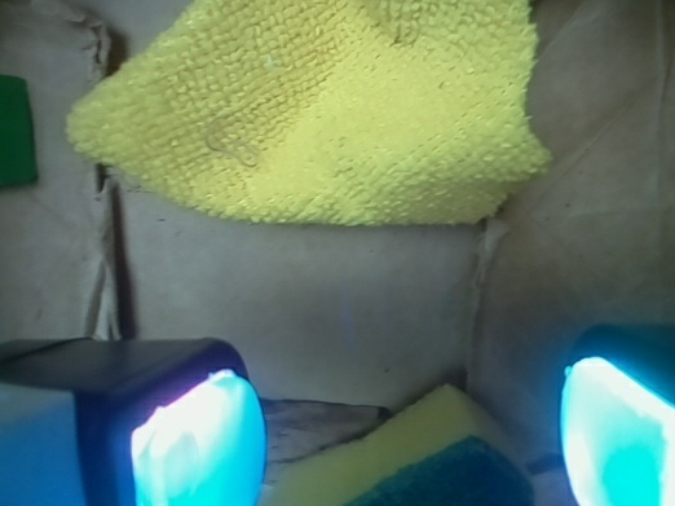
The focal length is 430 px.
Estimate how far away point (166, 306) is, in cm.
12.5
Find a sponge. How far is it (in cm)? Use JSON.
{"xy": [439, 483], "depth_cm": 9.3}
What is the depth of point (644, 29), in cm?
10.6
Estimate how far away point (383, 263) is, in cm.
12.4
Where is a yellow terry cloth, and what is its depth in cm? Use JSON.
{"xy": [348, 95], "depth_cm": 9.3}
